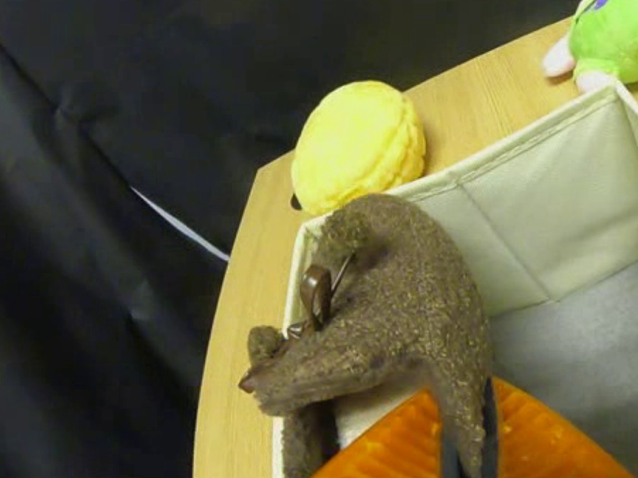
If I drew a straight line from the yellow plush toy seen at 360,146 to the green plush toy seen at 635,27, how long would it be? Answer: Around 295 millimeters
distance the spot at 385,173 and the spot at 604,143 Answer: Around 283 millimeters
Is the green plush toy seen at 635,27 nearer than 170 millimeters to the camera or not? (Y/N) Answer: N
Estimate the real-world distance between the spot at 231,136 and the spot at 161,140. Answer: Around 163 millimeters
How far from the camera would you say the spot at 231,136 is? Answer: Around 886 millimeters
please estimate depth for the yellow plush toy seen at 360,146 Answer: Around 459 millimeters
